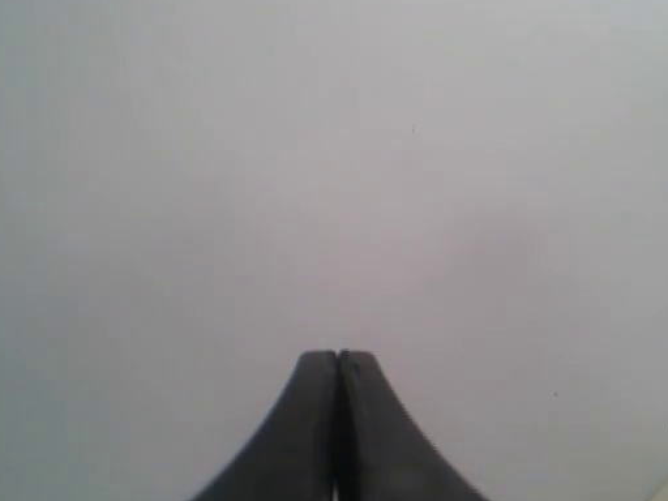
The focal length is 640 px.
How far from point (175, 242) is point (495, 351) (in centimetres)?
39.1

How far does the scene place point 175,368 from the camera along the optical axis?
0.678m

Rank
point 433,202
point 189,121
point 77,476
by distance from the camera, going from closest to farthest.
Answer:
1. point 77,476
2. point 189,121
3. point 433,202

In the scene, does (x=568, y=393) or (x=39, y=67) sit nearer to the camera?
(x=39, y=67)

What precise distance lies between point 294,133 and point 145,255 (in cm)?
21.3

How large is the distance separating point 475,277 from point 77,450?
1.545 feet

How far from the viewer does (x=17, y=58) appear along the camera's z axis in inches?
26.72

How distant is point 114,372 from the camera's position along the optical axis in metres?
0.666

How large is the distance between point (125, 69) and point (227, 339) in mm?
315

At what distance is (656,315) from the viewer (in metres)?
0.820

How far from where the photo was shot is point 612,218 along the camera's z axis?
2.694 ft

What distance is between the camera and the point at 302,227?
72.1 centimetres

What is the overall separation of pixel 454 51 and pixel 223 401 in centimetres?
49.5

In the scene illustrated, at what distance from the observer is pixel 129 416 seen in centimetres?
66.6

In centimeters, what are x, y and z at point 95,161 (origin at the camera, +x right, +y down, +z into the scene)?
(-25.3, -9.5, 68.3)

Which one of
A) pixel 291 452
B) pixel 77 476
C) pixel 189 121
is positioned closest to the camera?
pixel 291 452

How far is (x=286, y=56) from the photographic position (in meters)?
0.739

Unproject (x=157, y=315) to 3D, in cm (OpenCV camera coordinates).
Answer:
(-18.5, 6.7, 67.9)

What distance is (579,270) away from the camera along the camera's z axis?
2.638 ft

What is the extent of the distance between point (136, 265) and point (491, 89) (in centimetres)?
47.2

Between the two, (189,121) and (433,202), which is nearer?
(189,121)

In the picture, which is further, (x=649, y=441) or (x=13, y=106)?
(x=649, y=441)

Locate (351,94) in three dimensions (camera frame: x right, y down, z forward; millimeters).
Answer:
(21, -184, 752)
